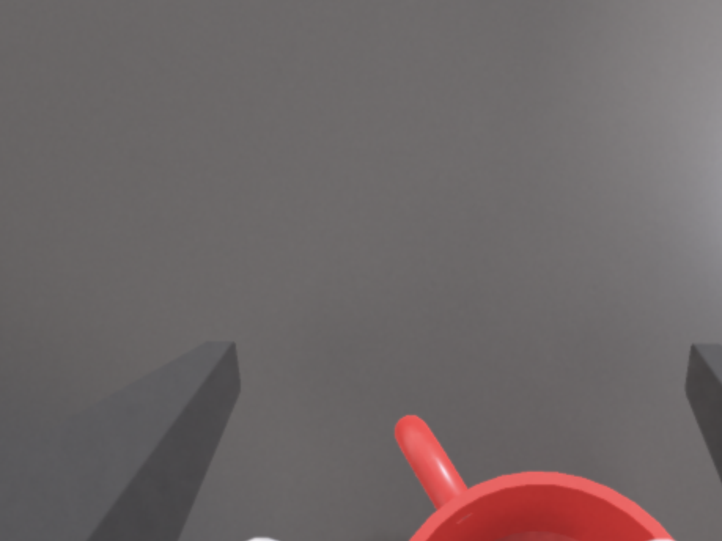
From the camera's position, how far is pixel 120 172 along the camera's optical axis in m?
0.381

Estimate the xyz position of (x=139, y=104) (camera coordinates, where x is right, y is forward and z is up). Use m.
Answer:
(-0.114, 0.400, 0.087)

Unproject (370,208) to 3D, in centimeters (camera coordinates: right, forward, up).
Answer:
(0.5, 34.2, 2.9)

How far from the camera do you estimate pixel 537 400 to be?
0.937ft

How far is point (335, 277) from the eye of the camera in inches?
12.97

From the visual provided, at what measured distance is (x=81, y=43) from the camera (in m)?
0.430

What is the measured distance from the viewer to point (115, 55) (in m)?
0.420

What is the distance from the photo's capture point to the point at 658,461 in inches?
10.43

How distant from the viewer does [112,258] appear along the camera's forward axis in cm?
35.8

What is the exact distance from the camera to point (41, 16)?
446mm

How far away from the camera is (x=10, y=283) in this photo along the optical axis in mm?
363

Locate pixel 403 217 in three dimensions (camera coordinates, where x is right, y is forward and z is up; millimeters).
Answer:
(20, 336, 24)
